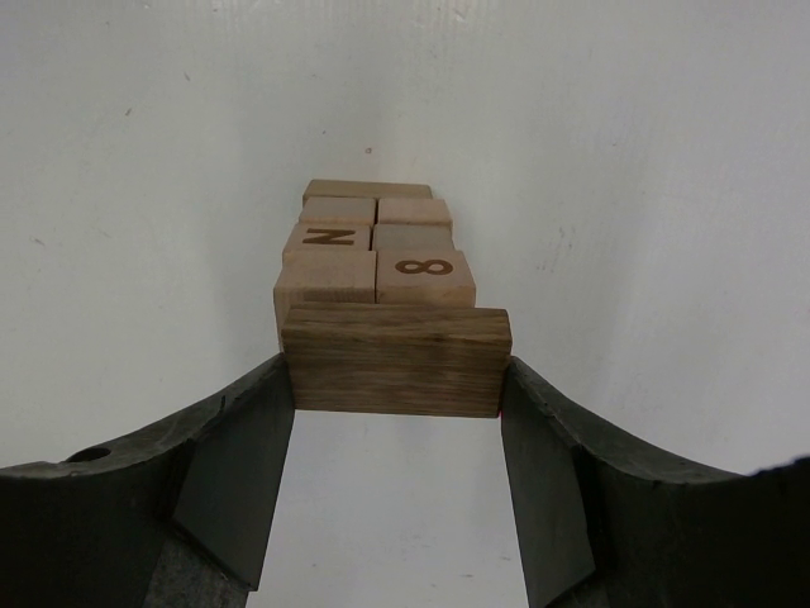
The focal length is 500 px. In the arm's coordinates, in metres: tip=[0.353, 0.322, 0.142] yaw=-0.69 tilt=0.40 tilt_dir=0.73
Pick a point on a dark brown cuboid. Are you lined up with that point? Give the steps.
Dark brown cuboid: at (395, 359)
Where the gripper would land: (397, 362)
Offset right in the image ≈ -0.001 m
Offset up in the image ≈ 0.009 m
Image right, in the arm's axes = (cos(yaw), sin(yaw)) = (cos(-0.69), sin(-0.69)) = (0.771, -0.637)
Image up, in the arm's axes = (-sin(yaw), cos(yaw)) = (0.637, 0.771)
Move = offset right × image right + offset up × image up = -0.001 × (0.771, -0.637) + 0.009 × (0.637, 0.771) = (0.005, 0.008) m
New position = tip + move = (0.353, 0.322) + (0.005, 0.008) = (0.358, 0.330) m
Length of the move = √(0.005² + 0.008²) = 0.009 m
Lined up (within 0.02 m)? 0.009 < 0.02, so yes
